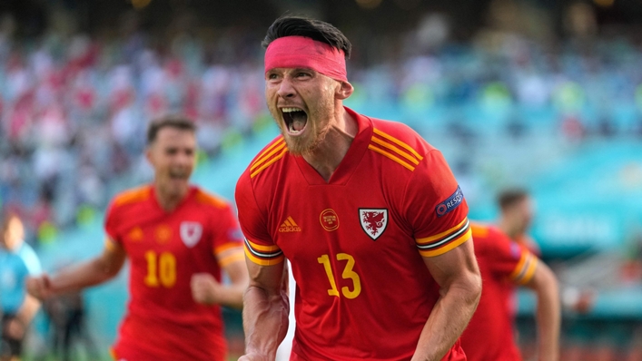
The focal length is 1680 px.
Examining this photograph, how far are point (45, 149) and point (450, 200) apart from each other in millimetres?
31967

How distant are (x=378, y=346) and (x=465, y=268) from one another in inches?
22.4

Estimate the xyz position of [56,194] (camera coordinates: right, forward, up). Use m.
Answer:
(-5.81, 36.81, -0.31)

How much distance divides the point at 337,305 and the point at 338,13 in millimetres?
43199

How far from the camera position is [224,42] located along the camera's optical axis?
151 ft

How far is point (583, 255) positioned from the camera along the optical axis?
30.8m

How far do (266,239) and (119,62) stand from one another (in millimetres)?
37274

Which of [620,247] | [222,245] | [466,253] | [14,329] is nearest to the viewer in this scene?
[466,253]

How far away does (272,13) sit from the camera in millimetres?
51094

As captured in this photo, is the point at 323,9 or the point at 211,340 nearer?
the point at 211,340

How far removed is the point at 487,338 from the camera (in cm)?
1023

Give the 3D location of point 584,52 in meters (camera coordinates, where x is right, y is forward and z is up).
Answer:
(6.21, 39.50, 3.03)

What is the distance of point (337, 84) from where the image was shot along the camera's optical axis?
23.8 ft

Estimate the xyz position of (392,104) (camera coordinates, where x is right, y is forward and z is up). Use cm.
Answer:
(156, 3647, 165)

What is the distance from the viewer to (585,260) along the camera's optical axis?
30750 millimetres

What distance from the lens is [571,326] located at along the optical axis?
31016 mm

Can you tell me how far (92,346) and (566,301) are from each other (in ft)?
28.5

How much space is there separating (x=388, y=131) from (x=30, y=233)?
94.5ft

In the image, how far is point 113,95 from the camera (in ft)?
135

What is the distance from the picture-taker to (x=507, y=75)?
36.1 metres

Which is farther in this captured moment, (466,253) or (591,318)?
(591,318)

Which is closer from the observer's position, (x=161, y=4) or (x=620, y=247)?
(x=620, y=247)

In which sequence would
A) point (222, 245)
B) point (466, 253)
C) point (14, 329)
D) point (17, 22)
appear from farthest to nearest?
point (17, 22) → point (14, 329) → point (222, 245) → point (466, 253)
